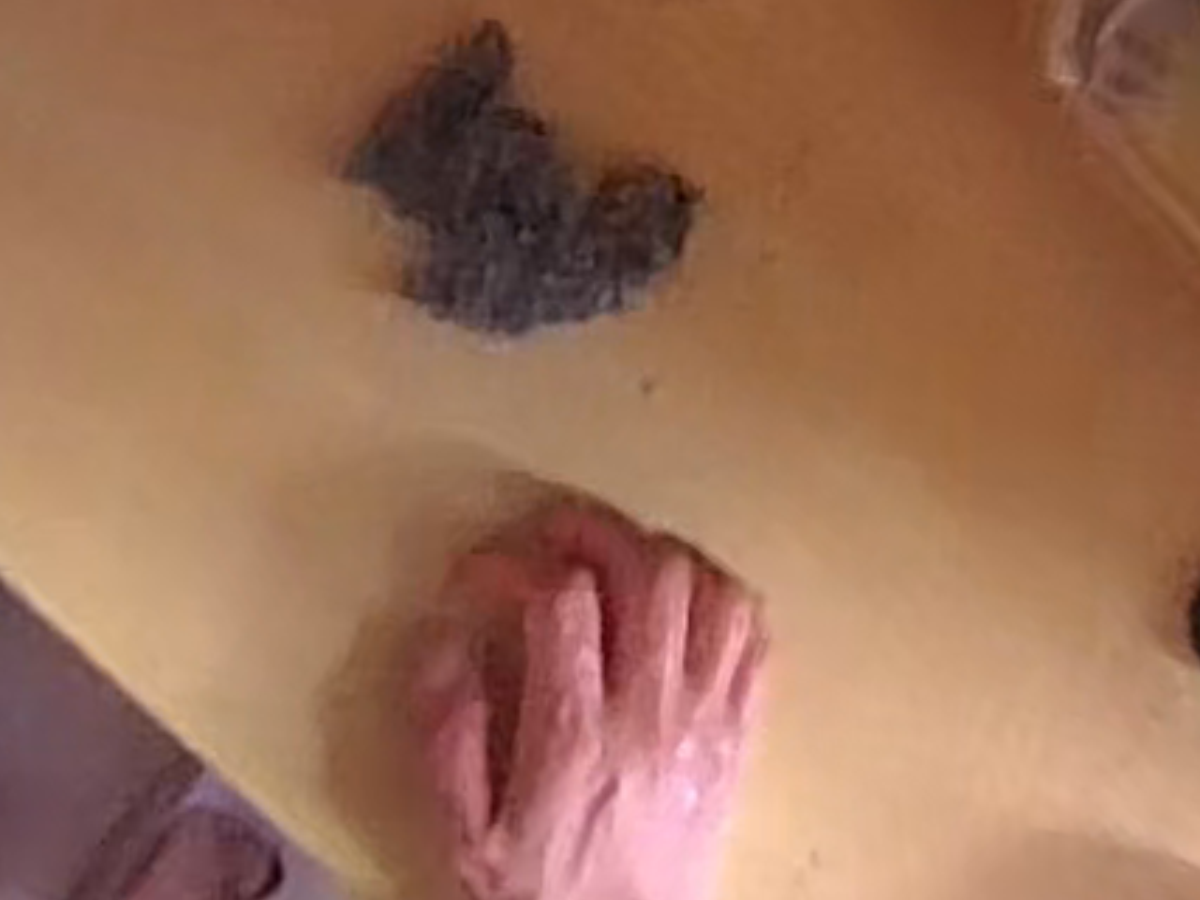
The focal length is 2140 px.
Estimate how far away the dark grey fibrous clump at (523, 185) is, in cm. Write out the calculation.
Edges: (379, 103), (632, 309)
True size ≈ 8.9 cm
Size in the image = √((632 - 379)² + (309 - 103)²) = 326 px
Distance = focal length · true size / size in the image = 2140 · 8.9 / 326 = 58.4 cm
